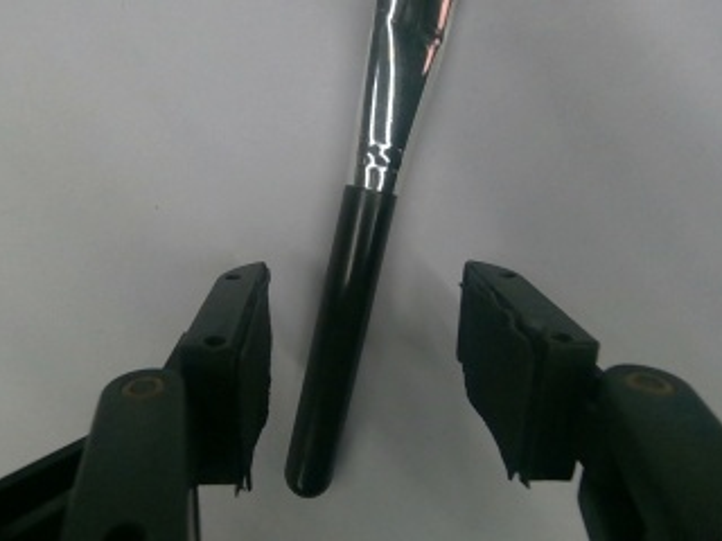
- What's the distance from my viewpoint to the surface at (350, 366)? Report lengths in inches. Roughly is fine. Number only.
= 5
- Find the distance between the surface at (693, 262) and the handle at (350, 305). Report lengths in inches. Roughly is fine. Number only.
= 3
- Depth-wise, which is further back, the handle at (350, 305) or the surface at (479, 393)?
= handle at (350, 305)
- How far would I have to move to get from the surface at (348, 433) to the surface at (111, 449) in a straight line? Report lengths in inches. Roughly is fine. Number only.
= 3
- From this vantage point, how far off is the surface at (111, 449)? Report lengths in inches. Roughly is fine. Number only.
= 2
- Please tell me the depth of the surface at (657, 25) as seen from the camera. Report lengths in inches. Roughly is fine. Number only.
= 5
